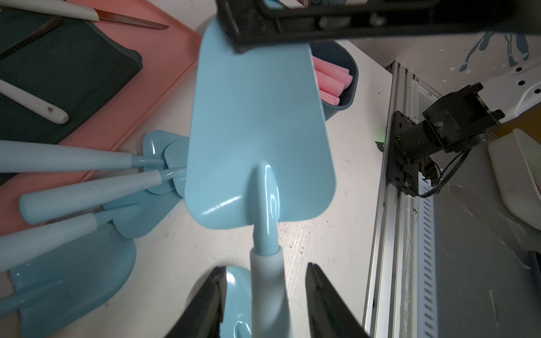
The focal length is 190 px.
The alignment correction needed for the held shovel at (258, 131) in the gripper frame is 0.004 m left and 0.061 m up.
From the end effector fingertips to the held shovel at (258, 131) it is 0.065 m.
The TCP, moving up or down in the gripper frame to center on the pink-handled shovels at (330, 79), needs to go 0.062 m up.
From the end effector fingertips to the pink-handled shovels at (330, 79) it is 0.332 m.
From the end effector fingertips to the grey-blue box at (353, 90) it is 0.331 m.
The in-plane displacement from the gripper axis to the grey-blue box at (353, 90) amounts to 0.152 m right and 0.046 m up.
